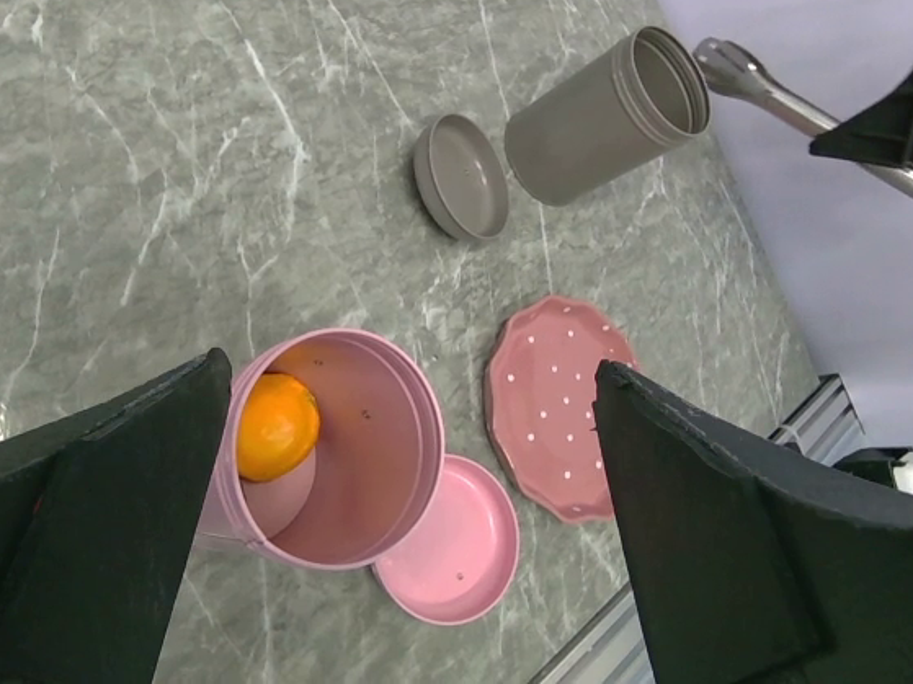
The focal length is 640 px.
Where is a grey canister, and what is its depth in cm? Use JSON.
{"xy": [636, 103], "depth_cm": 50.7}
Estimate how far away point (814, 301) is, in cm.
89.4
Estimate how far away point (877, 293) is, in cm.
83.4
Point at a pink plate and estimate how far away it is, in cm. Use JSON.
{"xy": [446, 573], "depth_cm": 44.9}
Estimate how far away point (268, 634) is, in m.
0.388
